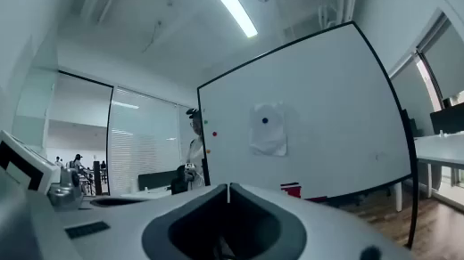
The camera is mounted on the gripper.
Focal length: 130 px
**Question:** Along whichever side is longest, how long is the paper at (268, 139)?
**Answer:** Approx. 290 mm.

**Question:** Confirm or deny: the paper at (268, 139) is wider than 400 mm.
**Answer:** No.

**Question:** depth of the paper at (268, 139)
**Answer:** Approx. 721 mm.

